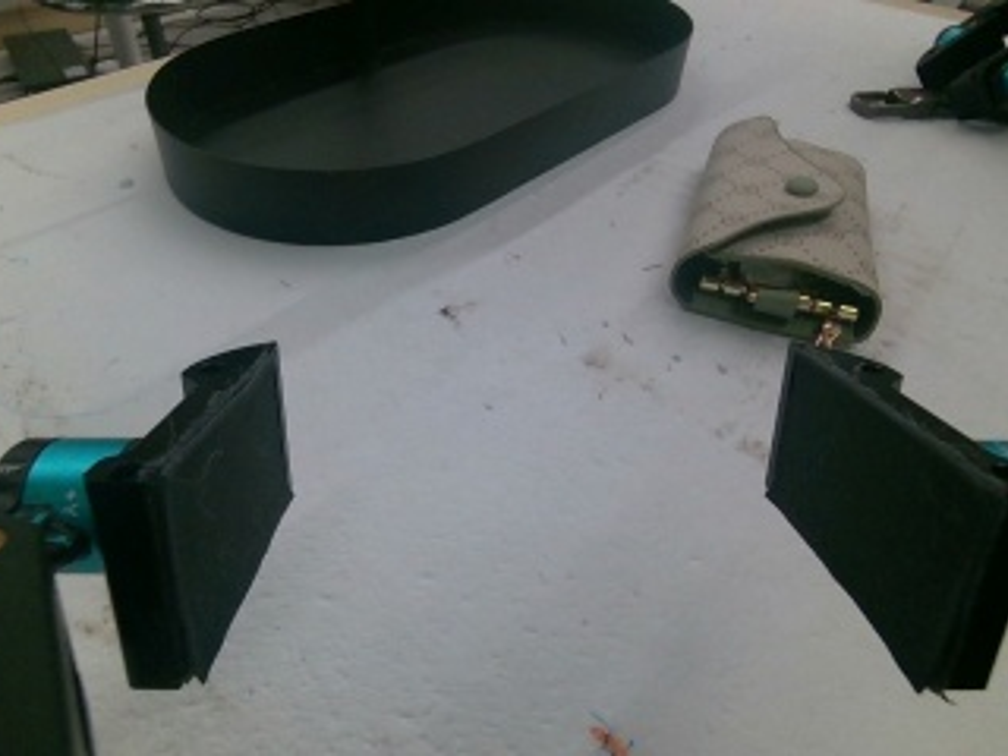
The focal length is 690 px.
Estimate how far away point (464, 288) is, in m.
0.24
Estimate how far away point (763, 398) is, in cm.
20.3
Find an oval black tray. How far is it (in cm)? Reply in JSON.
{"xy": [354, 118], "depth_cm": 32.9}
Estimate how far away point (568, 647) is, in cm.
14.6
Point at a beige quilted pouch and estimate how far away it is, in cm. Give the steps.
Location: (773, 272)
Endpoints: (697, 204), (872, 257)
Size in the image = √((872 - 697)² + (257 - 204)²) = 183 px
Actual size ≈ 5.8 cm
Depth = focal length × actual size / size in the image = 690 × 5.8 / 183 = 21.9 cm
